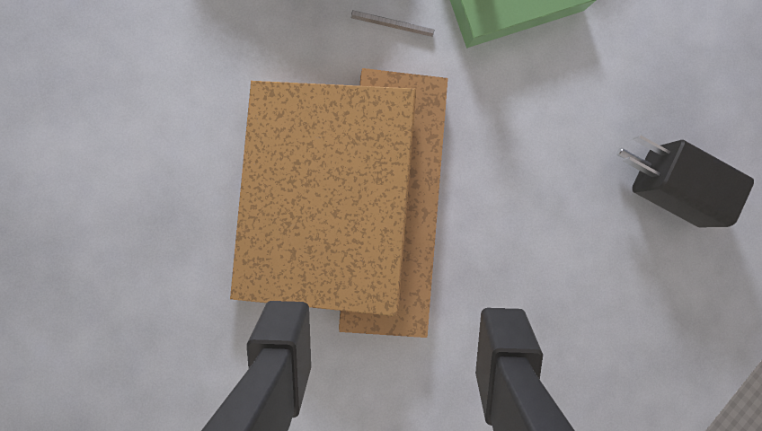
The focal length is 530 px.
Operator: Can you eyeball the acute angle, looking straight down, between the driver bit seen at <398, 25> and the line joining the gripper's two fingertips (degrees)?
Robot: 9
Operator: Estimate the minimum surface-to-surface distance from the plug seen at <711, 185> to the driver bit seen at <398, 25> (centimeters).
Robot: 11.7
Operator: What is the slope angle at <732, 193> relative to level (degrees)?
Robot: 0
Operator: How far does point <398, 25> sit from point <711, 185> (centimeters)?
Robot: 17.9
